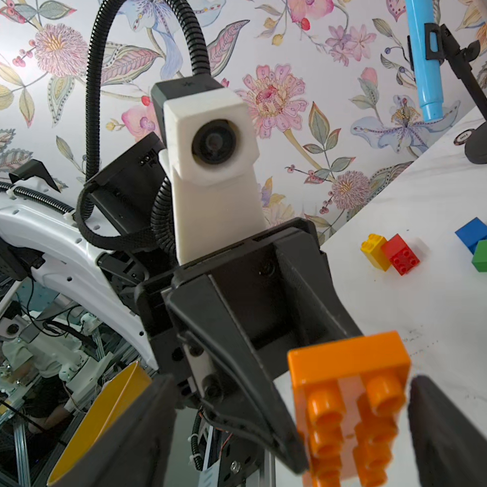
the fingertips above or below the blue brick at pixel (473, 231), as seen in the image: below
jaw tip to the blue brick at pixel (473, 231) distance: 37.1cm
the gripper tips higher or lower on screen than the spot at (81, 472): higher
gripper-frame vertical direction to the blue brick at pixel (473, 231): down
